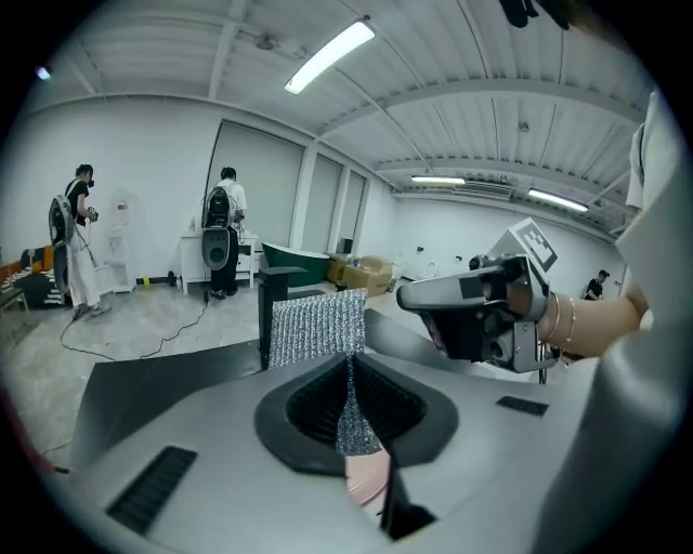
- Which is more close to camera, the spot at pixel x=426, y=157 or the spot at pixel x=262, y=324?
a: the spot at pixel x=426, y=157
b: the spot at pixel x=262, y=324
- b
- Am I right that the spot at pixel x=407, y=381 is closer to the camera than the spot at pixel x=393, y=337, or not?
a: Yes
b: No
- a
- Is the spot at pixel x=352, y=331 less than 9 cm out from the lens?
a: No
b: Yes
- a
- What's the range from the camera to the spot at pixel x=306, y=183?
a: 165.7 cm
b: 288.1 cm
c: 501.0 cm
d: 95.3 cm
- b
